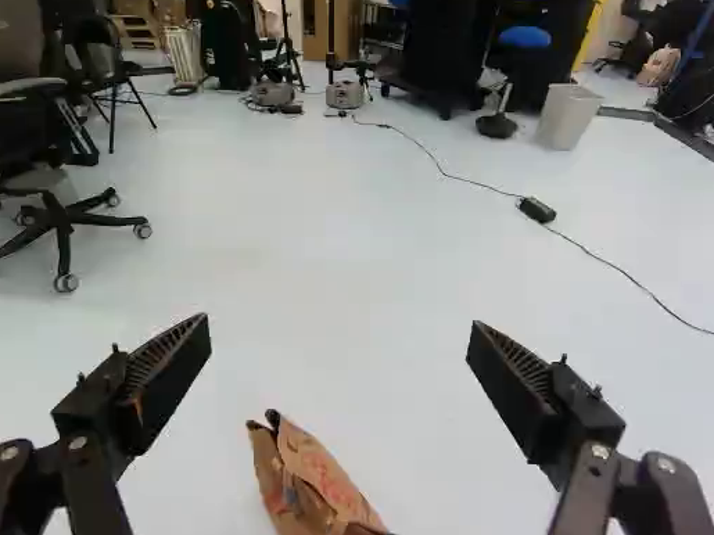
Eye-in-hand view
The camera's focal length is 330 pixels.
Which half of the frame is the worse place to drop a tool that must not touch the light waste bin at (570,106), left or right?
Right.

Would the light waste bin at (570,106) be in the half of this photo touching the neighbouring image if the neighbour went on the left?
No.

